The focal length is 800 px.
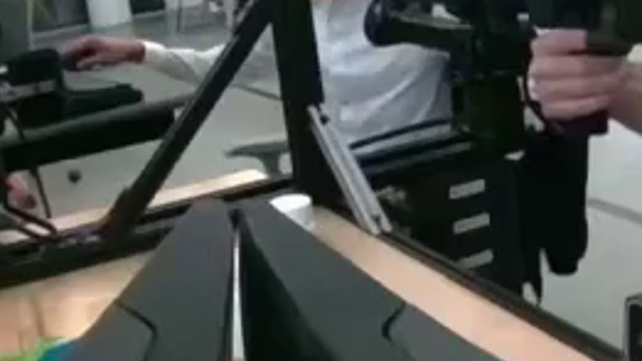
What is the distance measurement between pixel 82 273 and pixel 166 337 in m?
0.746

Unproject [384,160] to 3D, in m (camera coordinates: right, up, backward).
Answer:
(0.070, 0.025, -0.966)

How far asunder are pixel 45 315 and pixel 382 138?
0.486m

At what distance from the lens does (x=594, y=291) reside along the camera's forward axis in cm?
244.9

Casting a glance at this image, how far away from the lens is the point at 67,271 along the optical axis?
786 millimetres

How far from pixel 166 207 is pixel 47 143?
0.327 meters

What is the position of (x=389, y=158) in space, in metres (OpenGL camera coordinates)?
(0.076, 0.028, -0.973)

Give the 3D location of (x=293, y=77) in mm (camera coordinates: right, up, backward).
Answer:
(-31, 112, -869)

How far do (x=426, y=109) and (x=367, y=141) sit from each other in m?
0.249

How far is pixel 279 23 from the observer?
84.7cm

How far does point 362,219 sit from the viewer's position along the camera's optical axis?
2.772ft

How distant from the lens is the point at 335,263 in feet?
0.288

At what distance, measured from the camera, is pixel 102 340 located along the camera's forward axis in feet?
0.218

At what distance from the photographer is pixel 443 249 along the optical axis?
1014mm

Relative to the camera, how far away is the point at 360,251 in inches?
30.62

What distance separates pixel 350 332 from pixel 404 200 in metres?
0.898

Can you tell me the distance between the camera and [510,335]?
0.609 meters
